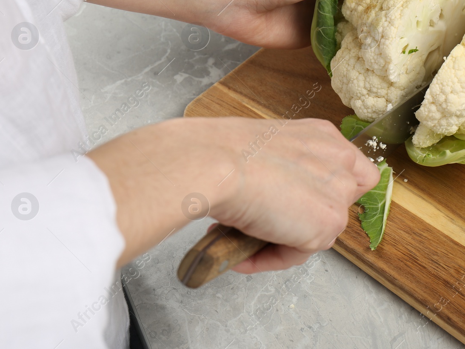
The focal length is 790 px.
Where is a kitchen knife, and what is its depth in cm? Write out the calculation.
Pixel: (244, 245)
Opposite edges: (181, 279), (426, 89)
Size in the image = √((426 − 181)² + (279 − 89)²) = 310 px
Actual size ≈ 17.7 cm
Distance = focal length × actual size / size in the image = 790 × 17.7 / 310 = 45.1 cm
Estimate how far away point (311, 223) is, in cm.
46.0
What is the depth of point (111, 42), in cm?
77.8
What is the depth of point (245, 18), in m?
0.700
